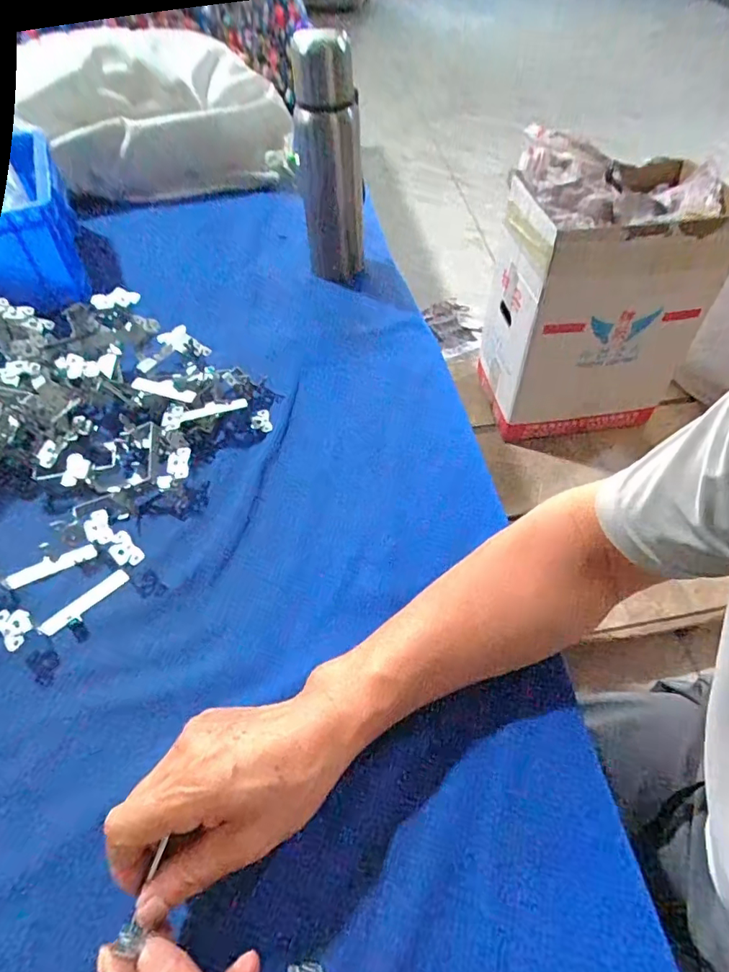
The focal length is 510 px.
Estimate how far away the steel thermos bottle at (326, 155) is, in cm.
60.6
